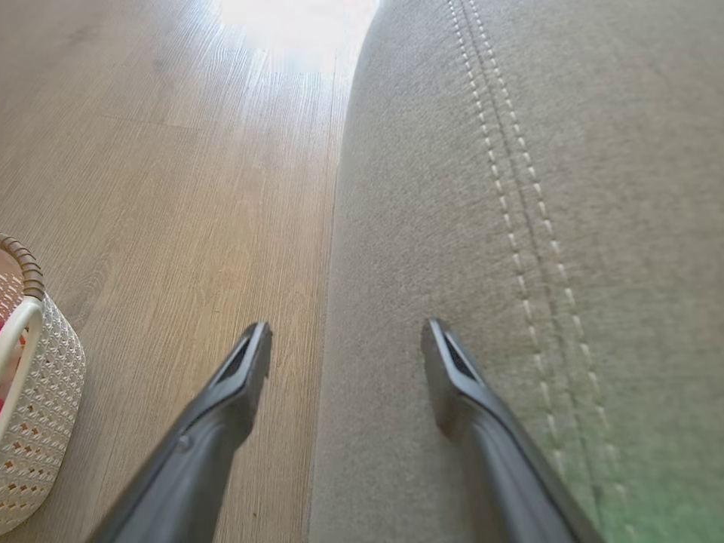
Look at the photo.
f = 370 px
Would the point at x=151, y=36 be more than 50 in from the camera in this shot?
no
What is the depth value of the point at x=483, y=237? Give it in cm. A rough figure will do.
12
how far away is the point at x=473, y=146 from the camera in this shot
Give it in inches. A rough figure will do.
5
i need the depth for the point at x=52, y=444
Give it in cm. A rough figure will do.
28
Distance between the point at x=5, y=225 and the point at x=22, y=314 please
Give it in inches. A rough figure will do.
13
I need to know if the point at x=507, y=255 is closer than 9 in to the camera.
yes
